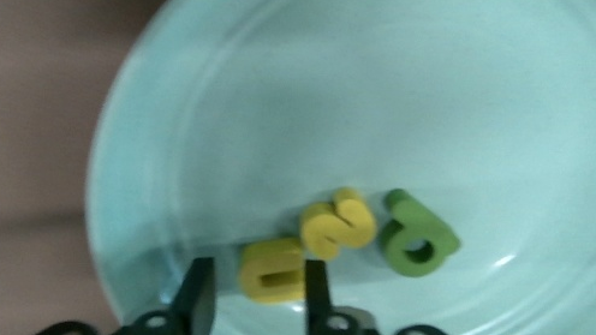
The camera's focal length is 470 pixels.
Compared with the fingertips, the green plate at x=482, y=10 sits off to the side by 2.7 inches right.
